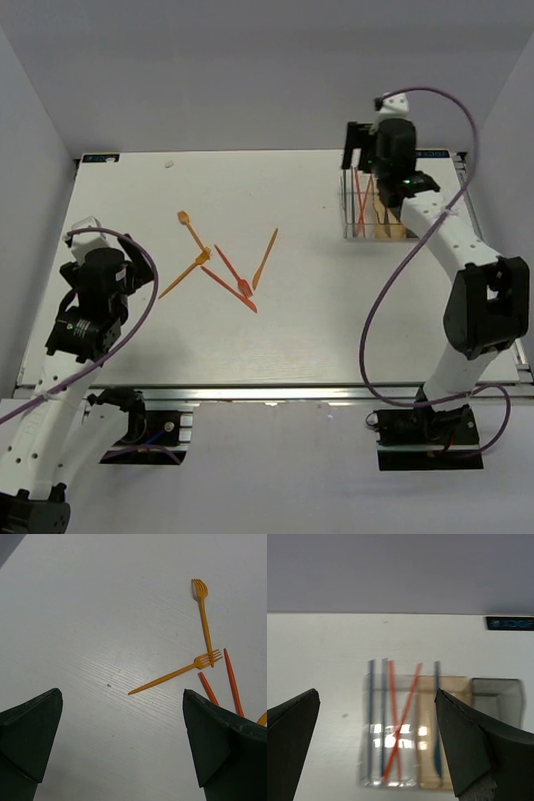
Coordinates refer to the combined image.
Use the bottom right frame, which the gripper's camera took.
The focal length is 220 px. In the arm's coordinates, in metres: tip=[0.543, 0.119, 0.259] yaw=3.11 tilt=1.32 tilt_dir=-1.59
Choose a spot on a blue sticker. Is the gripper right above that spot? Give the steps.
Blue sticker: at (511, 623)
Spot straight below the gripper: (388, 739)
Offset right in the picture ≈ 0.256 m
Offset up in the picture ≈ 0.232 m
Picture right, in the arm's axes = (cos(yaw), sin(yaw)) = (cos(3.11), sin(3.11)) = (-1.000, 0.032)
Picture up, in the arm's axes = (-sin(yaw), cos(yaw)) = (-0.032, -1.000)
Move = offset right × picture right + offset up × picture up = 0.256 × (-1.000, 0.032) + 0.232 × (-0.032, -1.000) = (-0.263, -0.224) m
New position = tip + move = (0.543, 0.119) + (-0.263, -0.224) = (0.280, -0.105) m
Distance to move = √((-0.263)² + (-0.224)²) = 0.345 m
Lined up (within 0.02 m)? 0.345 ≥ 0.02, so no
